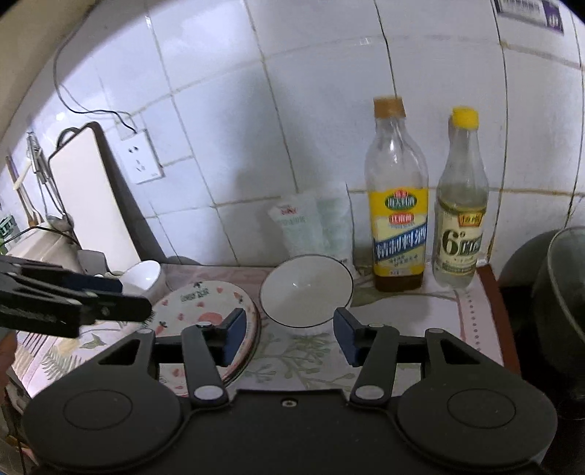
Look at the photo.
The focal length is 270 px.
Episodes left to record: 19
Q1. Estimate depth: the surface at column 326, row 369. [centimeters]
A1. Around 30.5 centimetres.

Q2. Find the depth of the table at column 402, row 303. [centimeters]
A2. Around 35.2 centimetres.

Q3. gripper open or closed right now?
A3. The gripper is open.

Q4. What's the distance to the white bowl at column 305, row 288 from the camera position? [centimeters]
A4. Around 37.7 centimetres.

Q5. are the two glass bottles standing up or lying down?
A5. standing upright

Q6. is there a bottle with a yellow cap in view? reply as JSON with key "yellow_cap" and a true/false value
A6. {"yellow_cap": true}

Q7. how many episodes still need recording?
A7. 19 episodes

